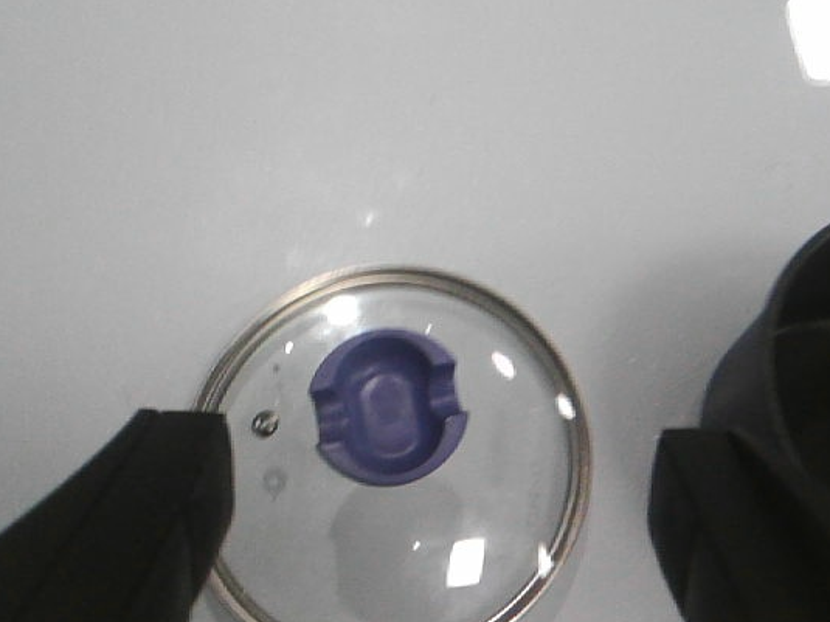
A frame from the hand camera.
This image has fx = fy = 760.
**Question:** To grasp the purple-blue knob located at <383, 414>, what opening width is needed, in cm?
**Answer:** 5.2 cm

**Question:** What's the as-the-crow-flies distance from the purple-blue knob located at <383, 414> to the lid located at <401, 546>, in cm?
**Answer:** 6.7 cm

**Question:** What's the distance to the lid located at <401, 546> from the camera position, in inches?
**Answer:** 12.2 in

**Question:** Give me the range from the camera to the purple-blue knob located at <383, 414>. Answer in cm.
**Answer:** 27.7 cm

